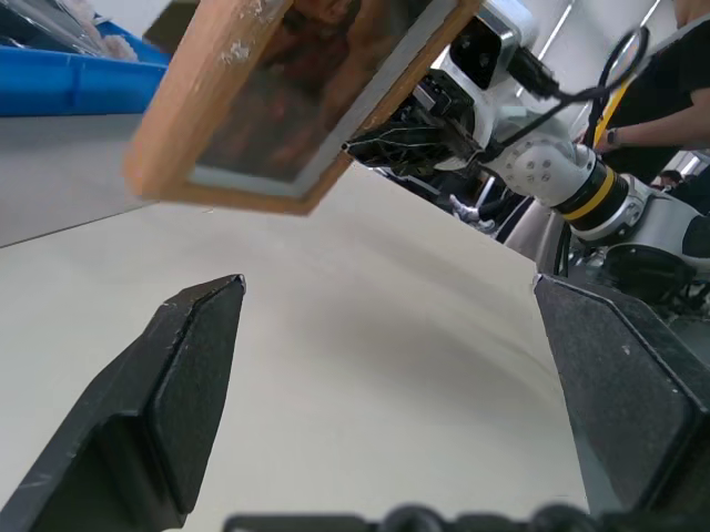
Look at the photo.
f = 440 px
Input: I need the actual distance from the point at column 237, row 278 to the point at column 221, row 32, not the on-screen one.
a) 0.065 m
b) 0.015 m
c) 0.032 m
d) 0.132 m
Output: d) 0.132 m
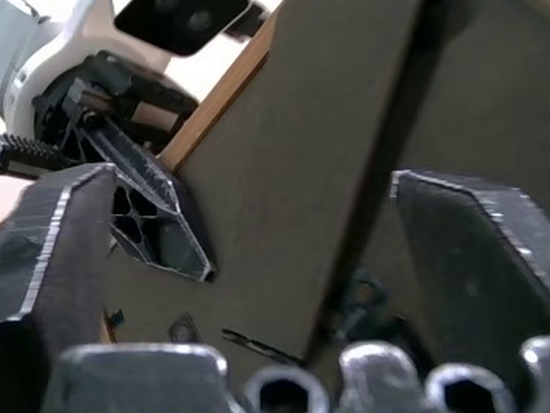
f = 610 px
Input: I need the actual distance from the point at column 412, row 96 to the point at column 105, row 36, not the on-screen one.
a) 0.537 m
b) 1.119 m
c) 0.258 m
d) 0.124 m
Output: d) 0.124 m
